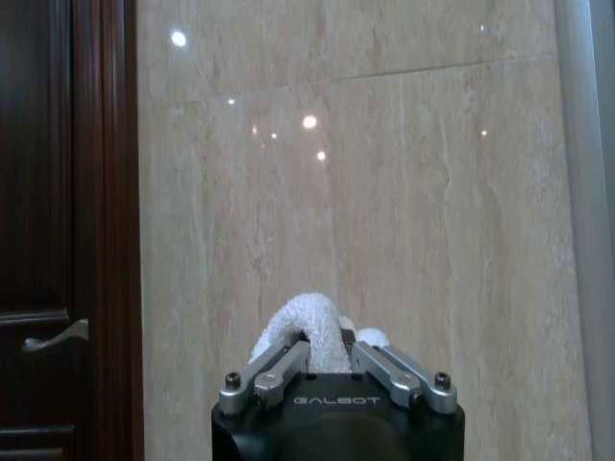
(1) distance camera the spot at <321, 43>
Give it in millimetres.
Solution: 381
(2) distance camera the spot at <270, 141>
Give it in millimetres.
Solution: 381
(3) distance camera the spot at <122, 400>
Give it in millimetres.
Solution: 365
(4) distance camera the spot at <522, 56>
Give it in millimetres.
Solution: 350
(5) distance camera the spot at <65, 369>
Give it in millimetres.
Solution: 501
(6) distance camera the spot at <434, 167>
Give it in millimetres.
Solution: 355
